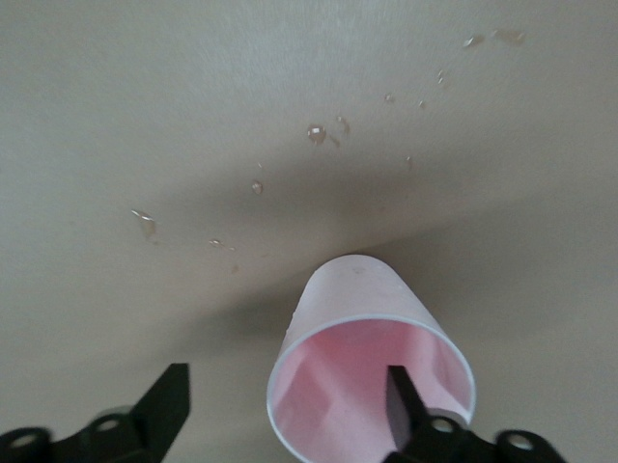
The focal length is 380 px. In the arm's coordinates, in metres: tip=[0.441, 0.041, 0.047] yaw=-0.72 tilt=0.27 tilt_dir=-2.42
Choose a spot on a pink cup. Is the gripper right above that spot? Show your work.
Pink cup: pixel (314, 402)
Where the gripper would land: (288, 377)
Gap right in the image ≈ 0.012 m
Gap up in the image ≈ -0.015 m
Image right, in the arm's axes = (cos(yaw), sin(yaw)) = (cos(-0.72), sin(-0.72)) = (0.752, -0.659)
Image up, in the arm's axes = (-sin(yaw), cos(yaw)) = (0.659, 0.752)
Move = gap right * image right + gap up * image up = 0.012 * (0.752, -0.659) + (-0.015) * (0.659, 0.752) = (-0.001, -0.019) m
Target = tip + move = (0.441, 0.041) + (-0.001, -0.019) = (0.440, 0.022) m
Distance to move = sqrt((-0.001)^2 + (-0.019)^2) = 0.019 m
Lined up (within 0.02 m)? 0.019 < 0.02, so yes
